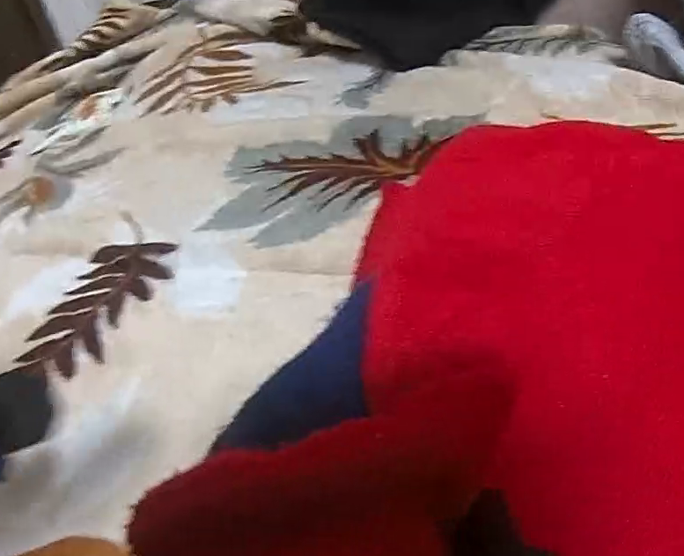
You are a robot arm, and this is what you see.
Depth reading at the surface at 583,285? roughly 13.7 cm
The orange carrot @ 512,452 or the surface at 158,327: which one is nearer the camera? The camera can't see the orange carrot from here.
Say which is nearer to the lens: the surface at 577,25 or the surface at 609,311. the surface at 609,311
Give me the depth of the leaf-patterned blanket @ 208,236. roughly 28.9 cm
